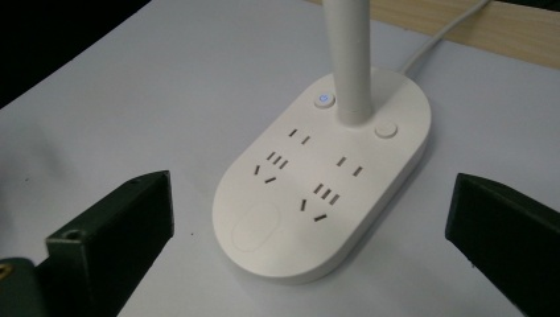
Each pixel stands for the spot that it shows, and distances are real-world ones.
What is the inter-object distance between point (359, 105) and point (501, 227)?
122 millimetres

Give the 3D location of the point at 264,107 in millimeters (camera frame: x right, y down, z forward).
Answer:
(-14, -48, 275)

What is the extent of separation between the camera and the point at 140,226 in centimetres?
7.4

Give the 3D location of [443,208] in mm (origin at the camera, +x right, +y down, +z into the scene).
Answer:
(106, 32, 185)

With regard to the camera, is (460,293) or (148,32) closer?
(460,293)

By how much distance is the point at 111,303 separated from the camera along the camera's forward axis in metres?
0.06

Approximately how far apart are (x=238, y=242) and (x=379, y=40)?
233mm

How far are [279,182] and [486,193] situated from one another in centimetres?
13.0

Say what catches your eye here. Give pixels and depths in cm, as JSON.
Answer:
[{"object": "lit button", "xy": [322, 99], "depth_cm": 21.8}, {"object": "stem", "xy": [348, 60], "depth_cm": 15.5}]

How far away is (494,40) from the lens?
0.27 m

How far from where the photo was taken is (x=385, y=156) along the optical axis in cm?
18.3

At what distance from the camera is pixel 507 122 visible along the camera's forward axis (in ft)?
0.67

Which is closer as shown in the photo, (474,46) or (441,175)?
(441,175)

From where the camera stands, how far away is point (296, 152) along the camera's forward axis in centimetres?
20.2

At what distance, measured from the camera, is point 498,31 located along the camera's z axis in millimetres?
274

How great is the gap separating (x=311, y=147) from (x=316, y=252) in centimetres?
7.2

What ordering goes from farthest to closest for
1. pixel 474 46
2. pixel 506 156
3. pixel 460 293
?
pixel 474 46 → pixel 506 156 → pixel 460 293

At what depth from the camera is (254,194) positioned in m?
0.19
